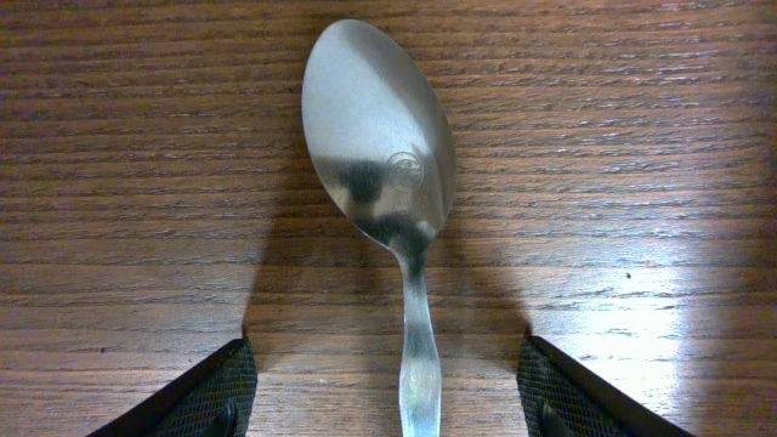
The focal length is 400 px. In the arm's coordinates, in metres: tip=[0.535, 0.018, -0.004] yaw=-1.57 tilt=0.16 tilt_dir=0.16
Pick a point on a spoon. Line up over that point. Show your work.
Spoon: pixel (373, 115)
Going straight down, the gripper lands at: (386, 355)
Gap right in the picture ≈ -0.003 m
Gap up in the picture ≈ 0.058 m
Picture right, in the arm's axes = (cos(yaw), sin(yaw)) = (cos(-1.57), sin(-1.57)) = (0.001, -1.000)
Picture up, in the arm's axes = (-sin(yaw), cos(yaw)) = (1.000, 0.001)
Move = gap right × picture right + gap up × picture up = -0.003 × (0.001, -1.000) + 0.058 × (1.000, 0.001) = (0.058, 0.003) m
Goal = tip + move = (0.535, 0.018) + (0.058, 0.003) = (0.593, 0.021) m
Length of the move = √(0.058² + 0.003²) = 0.058 m
Lined up to begin with (within 0.02 m)? 0.058 ≥ 0.02, so no
